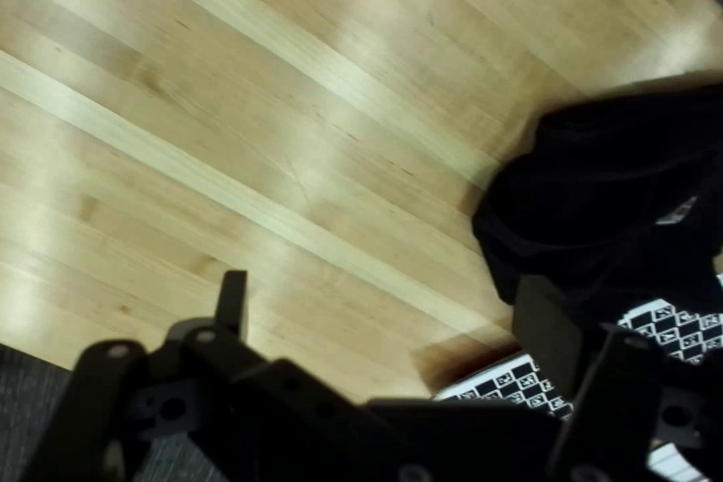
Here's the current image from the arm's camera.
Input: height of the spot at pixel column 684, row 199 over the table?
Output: 73 mm
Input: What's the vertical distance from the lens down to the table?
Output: 391 mm
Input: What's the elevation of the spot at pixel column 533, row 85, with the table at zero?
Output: 0 mm
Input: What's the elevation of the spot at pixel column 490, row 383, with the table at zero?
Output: 25 mm
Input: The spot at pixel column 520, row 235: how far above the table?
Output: 59 mm
